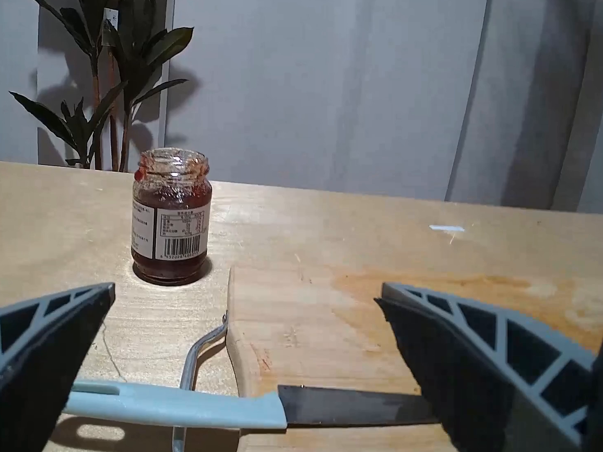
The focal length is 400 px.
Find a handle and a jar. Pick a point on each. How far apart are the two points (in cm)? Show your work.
Handle: at (134, 403), depth ~ 15.4 cm
Jar: at (171, 186), depth ~ 27.2 cm
Gap in the image plane ~ 8.6 cm
Depth gap = 27.2 - 15.4 = 11.8 cm
Total distance = sqrt(gap in the image plane**2 + depth gap**2) = sqrt(8.6**2 + 11.8**2) = 14.6 cm
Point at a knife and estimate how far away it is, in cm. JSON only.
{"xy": [294, 406], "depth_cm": 17.0}
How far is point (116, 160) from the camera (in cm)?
153.0
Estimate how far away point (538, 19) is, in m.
1.780
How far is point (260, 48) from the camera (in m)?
1.738
